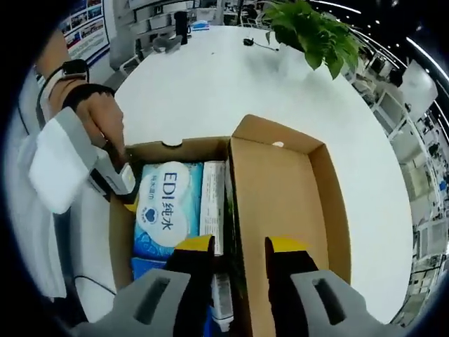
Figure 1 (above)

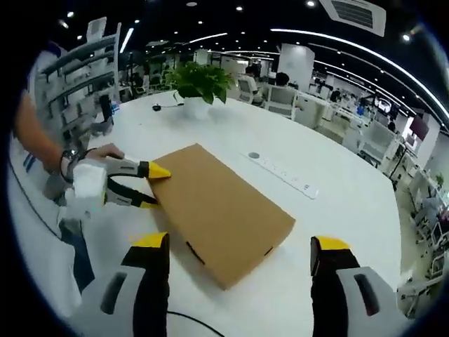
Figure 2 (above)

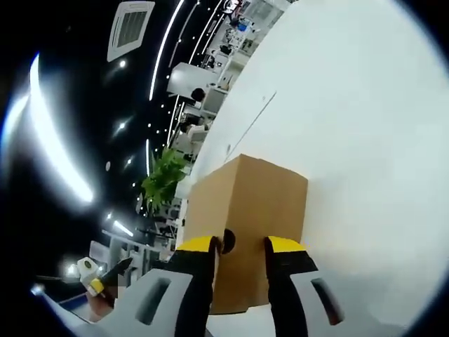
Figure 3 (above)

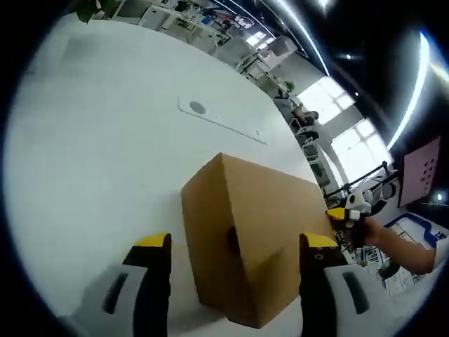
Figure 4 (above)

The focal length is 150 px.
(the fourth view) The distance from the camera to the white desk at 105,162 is 13 cm.
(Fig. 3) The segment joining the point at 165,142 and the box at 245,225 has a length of 652 cm.
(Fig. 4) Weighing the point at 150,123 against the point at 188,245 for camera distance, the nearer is the point at 188,245.
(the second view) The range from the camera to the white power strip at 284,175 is 46 cm.
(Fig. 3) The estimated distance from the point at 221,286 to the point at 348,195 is 14 cm.
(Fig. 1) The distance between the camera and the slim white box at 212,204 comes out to 17 cm.
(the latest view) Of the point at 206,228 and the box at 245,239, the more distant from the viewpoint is the point at 206,228.
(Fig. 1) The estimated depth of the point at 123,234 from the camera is 14 cm.
